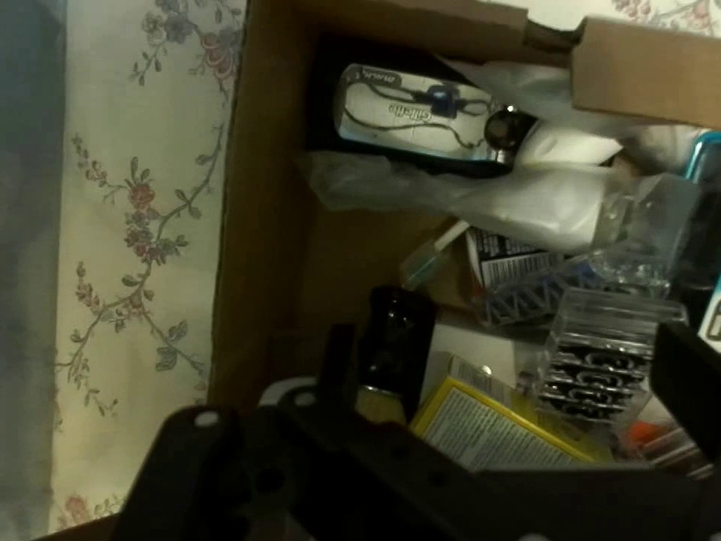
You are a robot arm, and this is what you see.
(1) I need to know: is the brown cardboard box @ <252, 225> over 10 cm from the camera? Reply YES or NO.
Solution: YES
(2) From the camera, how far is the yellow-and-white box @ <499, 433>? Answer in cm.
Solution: around 24.5 cm
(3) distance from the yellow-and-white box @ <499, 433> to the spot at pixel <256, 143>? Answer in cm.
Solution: around 16.4 cm
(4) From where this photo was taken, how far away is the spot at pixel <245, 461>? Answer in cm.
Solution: around 11.2 cm
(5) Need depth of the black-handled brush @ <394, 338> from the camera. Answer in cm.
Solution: around 27.6 cm
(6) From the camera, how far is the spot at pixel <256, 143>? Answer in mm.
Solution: around 224 mm
